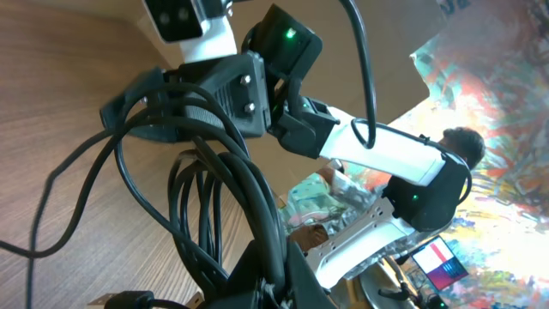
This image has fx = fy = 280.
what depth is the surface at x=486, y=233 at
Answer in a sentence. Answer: The surface at x=486, y=233 sits 103.5 in from the camera.
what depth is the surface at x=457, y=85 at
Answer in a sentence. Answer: The surface at x=457, y=85 sits 90.5 in from the camera.
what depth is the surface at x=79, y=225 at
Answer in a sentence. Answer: The surface at x=79, y=225 sits 14.6 in from the camera.
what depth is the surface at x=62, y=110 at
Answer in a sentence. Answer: The surface at x=62, y=110 sits 18.0 in from the camera.
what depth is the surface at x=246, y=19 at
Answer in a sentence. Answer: The surface at x=246, y=19 sits 34.0 in from the camera.
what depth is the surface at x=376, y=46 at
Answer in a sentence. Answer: The surface at x=376, y=46 sits 34.4 in from the camera.
